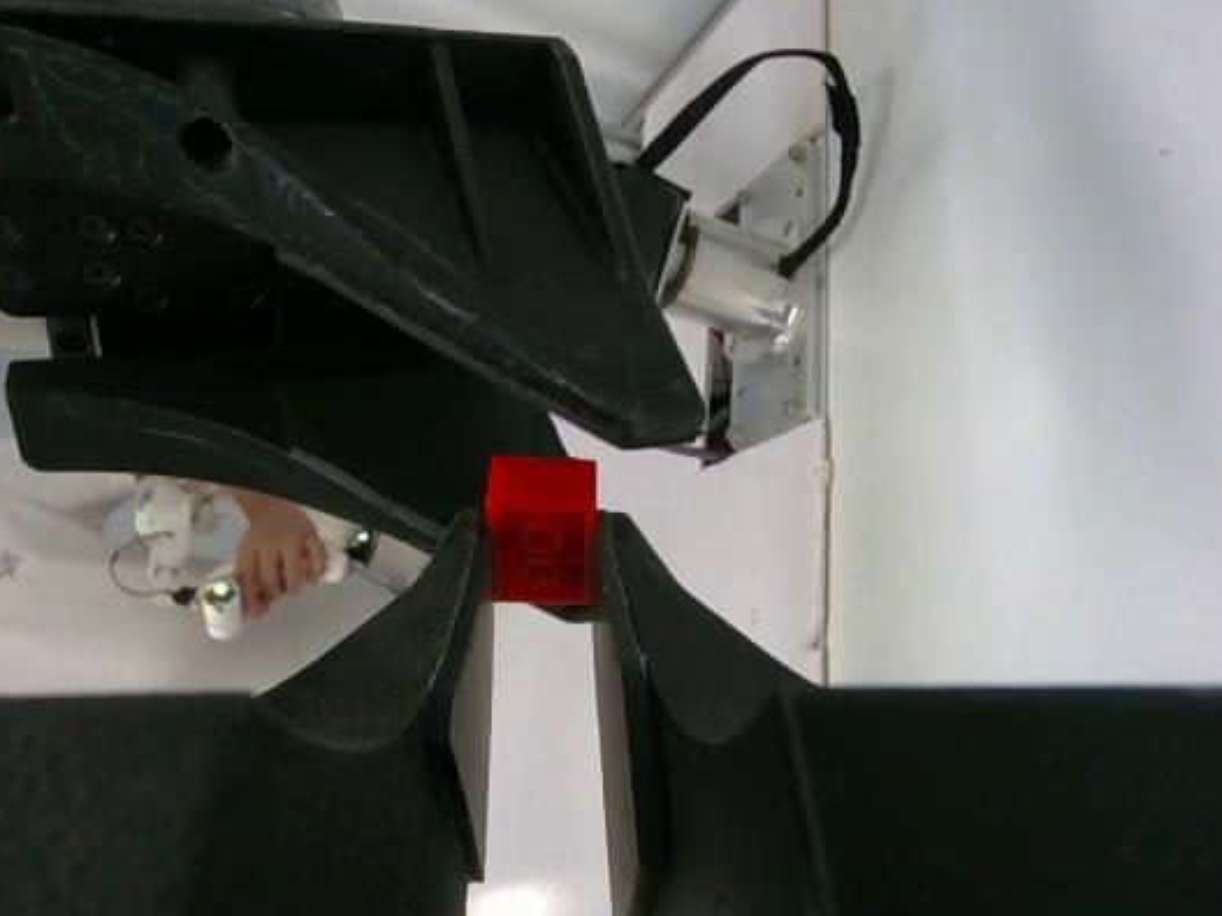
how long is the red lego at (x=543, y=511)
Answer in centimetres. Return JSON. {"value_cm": 2.2}
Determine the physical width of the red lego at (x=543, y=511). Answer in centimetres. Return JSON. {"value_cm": 1.5}
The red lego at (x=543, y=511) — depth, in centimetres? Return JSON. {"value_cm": 13.1}
